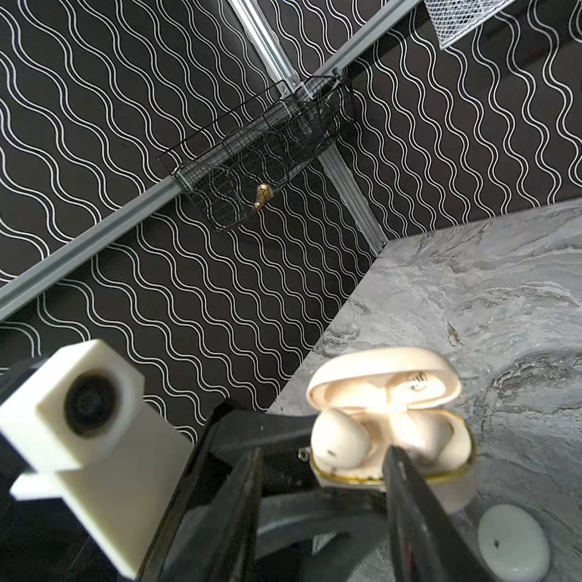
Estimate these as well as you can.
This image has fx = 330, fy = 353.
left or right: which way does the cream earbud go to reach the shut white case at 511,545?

right

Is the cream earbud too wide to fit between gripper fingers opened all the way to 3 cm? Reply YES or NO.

NO

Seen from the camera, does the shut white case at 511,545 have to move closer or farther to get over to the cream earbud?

closer

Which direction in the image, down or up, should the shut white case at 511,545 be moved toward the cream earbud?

up

